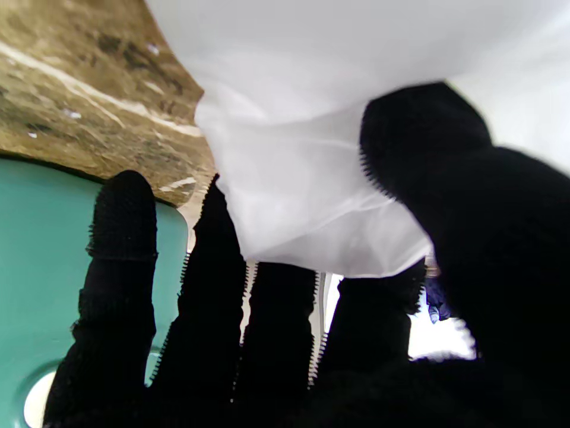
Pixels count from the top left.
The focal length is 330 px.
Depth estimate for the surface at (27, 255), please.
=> 14.0 cm or so.
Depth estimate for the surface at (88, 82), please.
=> 8.9 cm or so.
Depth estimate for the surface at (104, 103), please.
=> 10.0 cm or so.
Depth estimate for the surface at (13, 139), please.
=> 13.5 cm or so.
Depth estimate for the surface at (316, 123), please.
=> 8.4 cm or so.
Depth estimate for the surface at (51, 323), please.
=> 14.1 cm or so.
